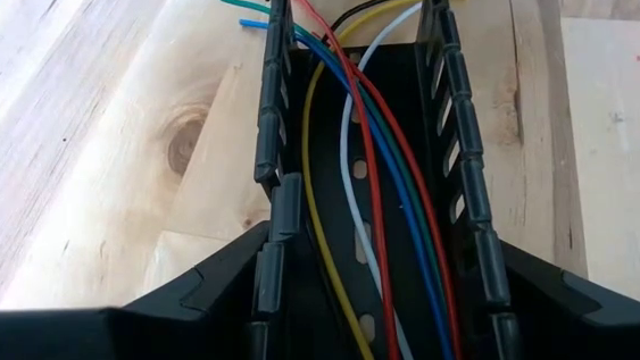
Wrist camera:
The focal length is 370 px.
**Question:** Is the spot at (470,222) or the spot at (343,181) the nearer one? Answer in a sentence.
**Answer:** Of the spot at (470,222) and the spot at (343,181), the shallower in depth is the spot at (470,222).

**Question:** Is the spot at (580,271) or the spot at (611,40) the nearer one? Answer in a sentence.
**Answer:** Of the spot at (580,271) and the spot at (611,40), the shallower in depth is the spot at (580,271).

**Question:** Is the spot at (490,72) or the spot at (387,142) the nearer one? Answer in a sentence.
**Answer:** Of the spot at (490,72) and the spot at (387,142), the shallower in depth is the spot at (387,142).

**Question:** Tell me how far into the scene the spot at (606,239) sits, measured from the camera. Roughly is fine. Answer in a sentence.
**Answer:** In camera coordinates, the spot at (606,239) has a depth of 4 in.

